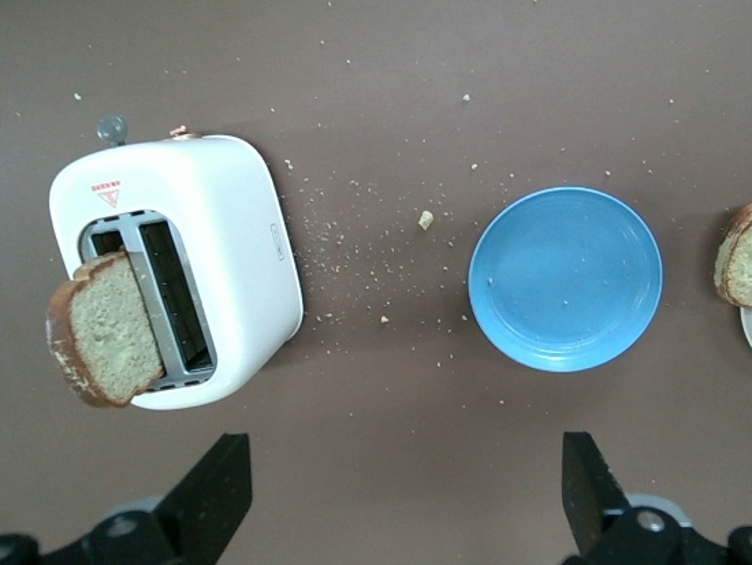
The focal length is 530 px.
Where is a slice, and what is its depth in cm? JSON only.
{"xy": [99, 329], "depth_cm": 38.1}
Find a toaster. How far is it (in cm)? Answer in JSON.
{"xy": [186, 201], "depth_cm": 40.8}
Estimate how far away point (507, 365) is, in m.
0.590
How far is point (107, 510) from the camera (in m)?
0.662
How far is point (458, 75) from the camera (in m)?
0.526
